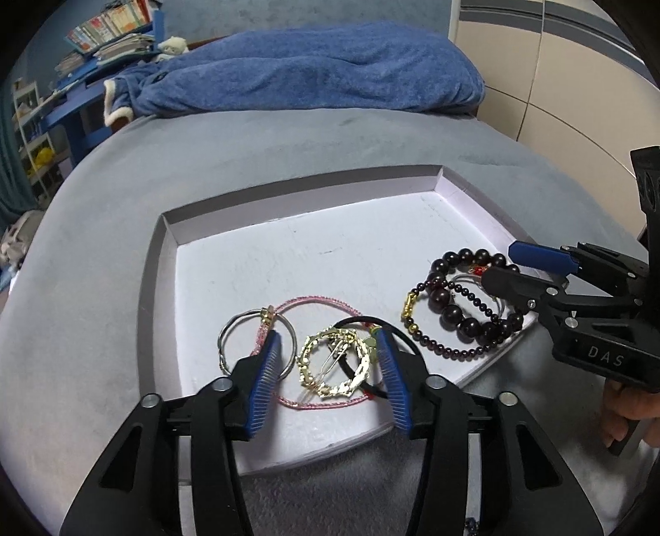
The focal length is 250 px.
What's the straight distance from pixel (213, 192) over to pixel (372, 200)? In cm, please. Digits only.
18.1
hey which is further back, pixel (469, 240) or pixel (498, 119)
pixel (498, 119)
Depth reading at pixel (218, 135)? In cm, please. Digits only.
42.7
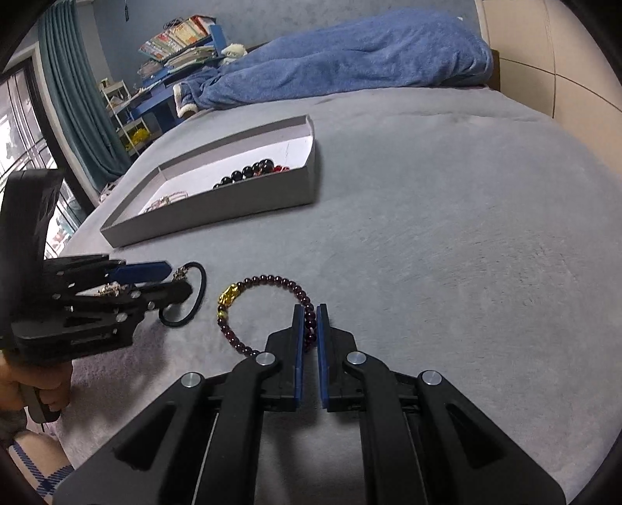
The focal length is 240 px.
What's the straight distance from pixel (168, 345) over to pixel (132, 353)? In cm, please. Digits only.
4.1
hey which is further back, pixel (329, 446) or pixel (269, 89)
pixel (269, 89)
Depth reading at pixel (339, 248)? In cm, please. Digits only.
16.4
